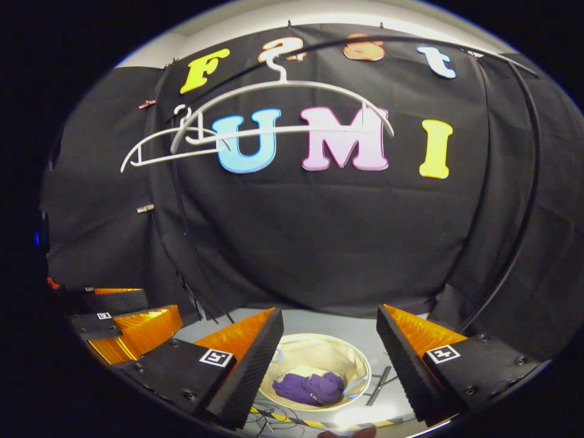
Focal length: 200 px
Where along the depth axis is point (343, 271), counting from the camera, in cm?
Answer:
91.8 centimeters.
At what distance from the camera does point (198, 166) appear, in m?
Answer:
0.839 meters.
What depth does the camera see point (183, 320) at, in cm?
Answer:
119.0 centimeters.
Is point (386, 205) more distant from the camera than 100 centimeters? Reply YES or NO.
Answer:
NO.
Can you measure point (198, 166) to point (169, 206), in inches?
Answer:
12.3 inches.
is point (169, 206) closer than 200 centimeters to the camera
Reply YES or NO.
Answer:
YES.
